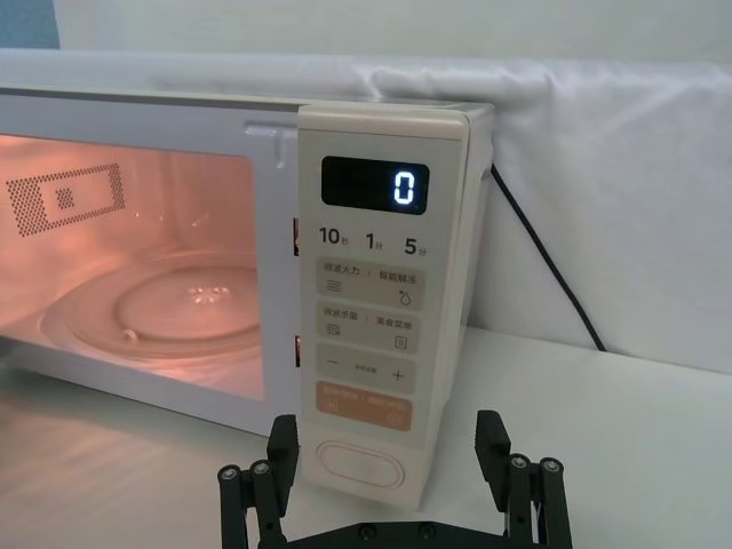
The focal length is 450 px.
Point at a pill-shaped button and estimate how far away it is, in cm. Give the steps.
Location: (360, 468)
Edges: (316, 452), (404, 477)
Size in pixels = sqrt((404 - 316)**2 + (477 - 452)**2) = 91 px
True size ~ 5.8 cm
Depth = focal length * true size / size in pixels = 450 * 5.8 / 91 = 28.7 cm
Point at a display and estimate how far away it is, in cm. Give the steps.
Location: (375, 184)
Edges: (320, 180), (426, 190)
Size in pixels = sqrt((426 - 320)**2 + (190 - 180)**2) = 106 px
True size ~ 5.3 cm
Depth = focal length * true size / size in pixels = 450 * 5.3 / 106 = 22.5 cm
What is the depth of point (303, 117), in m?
0.215
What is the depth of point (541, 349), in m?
0.510
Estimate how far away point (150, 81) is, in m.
0.589
